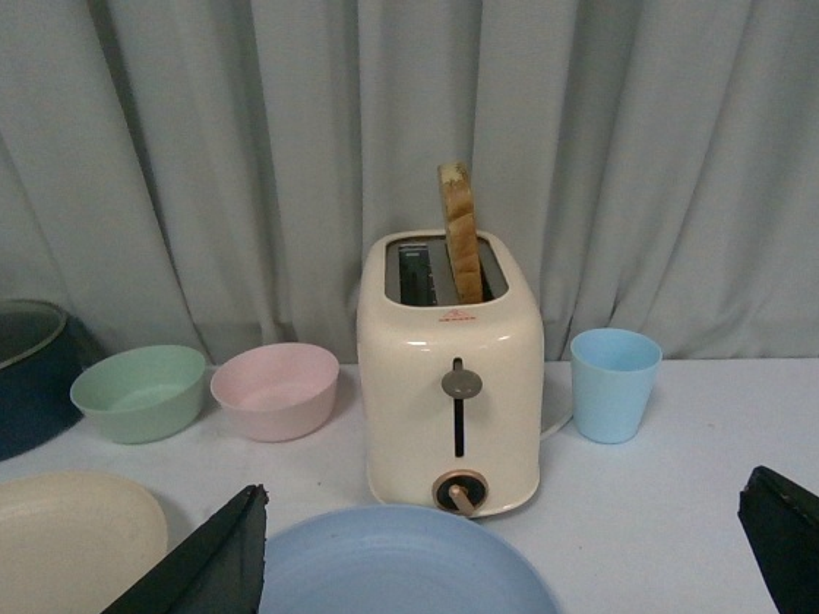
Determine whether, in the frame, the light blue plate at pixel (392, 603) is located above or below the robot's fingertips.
below

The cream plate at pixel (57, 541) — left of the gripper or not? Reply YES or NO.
YES

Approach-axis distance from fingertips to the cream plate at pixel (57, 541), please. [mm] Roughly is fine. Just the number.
223

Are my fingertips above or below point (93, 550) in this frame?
above

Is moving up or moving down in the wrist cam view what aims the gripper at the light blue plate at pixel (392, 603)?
down

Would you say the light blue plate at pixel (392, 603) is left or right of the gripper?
left

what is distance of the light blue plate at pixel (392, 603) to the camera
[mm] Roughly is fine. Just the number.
374

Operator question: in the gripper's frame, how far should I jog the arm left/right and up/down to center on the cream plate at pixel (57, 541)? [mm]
285 left; 260 down

